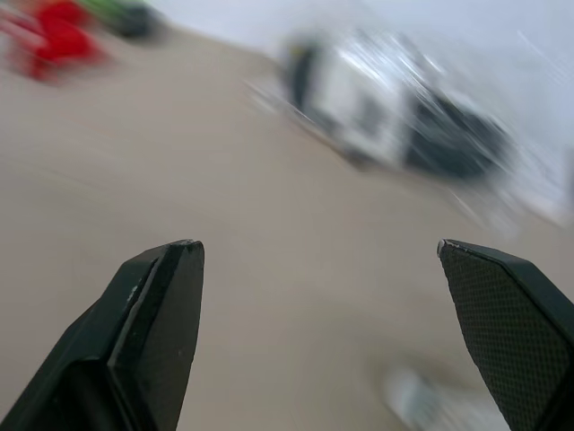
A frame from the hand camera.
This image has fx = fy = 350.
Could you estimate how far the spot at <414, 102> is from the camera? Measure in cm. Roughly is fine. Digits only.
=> 35
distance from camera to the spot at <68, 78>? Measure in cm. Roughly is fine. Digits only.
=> 32
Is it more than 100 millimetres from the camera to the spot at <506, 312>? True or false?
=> False.
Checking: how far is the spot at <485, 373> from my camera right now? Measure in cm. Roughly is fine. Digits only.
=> 8
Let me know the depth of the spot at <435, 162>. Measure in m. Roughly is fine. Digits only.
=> 0.34
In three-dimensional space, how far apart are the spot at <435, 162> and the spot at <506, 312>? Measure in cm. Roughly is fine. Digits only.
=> 29
